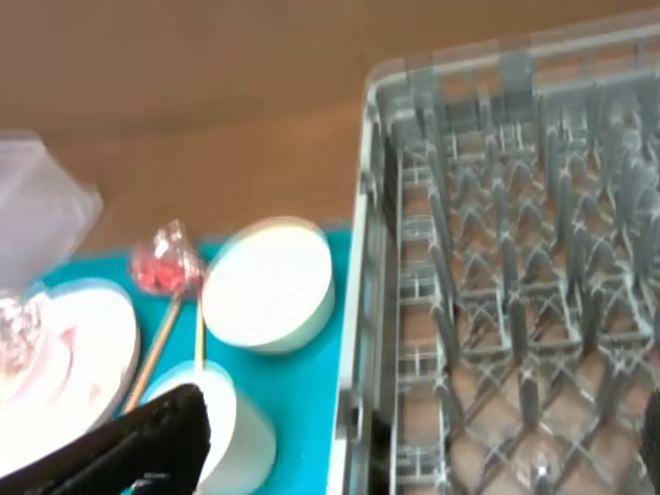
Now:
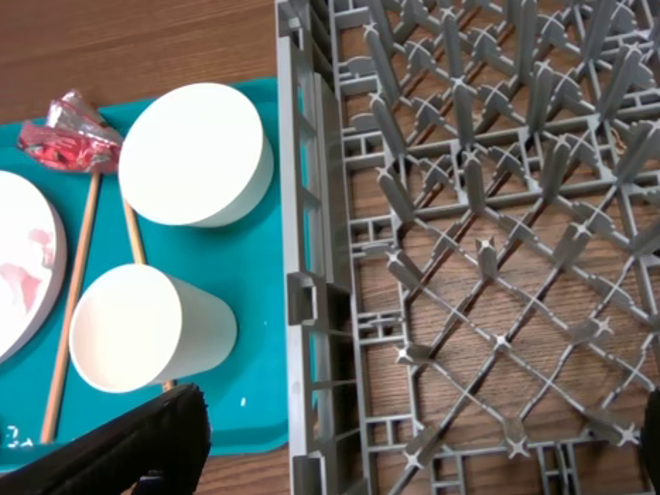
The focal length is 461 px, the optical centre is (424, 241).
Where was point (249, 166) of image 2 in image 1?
[315, 300]
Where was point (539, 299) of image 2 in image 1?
[582, 445]
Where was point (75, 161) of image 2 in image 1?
[168, 288]
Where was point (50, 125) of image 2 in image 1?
[156, 255]
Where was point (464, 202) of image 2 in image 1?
[507, 346]
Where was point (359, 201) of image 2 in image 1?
[408, 341]
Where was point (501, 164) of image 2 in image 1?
[543, 312]
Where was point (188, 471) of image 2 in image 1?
on the gripper
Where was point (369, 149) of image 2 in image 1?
[422, 293]
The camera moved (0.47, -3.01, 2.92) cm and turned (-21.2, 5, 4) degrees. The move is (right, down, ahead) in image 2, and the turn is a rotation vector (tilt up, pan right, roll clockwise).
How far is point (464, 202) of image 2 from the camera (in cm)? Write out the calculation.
In image 1: (507, 346)
Lens distortion: small
With the camera's turn undone = (507, 346) rotated by (21.2, -5, -4) degrees = (466, 168)
Parallax in y = 168 - 202 = -34 px
Pixels from centre = 168 - 241 = -73 px
Depth = (focal length × move down - pixels from centre × move ahead) / parallax = (461 × (-3.01) - (-73) × 2.92) / (-34) = (-1387.61 - (-213.16)) / (-34) = -1174.45 / (-34) = 34.5 cm
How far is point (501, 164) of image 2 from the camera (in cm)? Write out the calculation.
In image 1: (543, 312)
Lens distortion: small
With the camera's turn undone = (543, 312) rotated by (21.2, -5, -4) degrees = (501, 132)
Parallax in y = 132 - 164 = -32 px
Pixels from centre = 132 - 241 = -109 px
Depth = (focal length × move down - pixels from centre × move ahead) / parallax = (461 × (-3.01) - (-109) × 2.92) / (-32) = (-1387.61 - (-318.28)) / (-32) = -1069.33 / (-32) = 33.4 cm
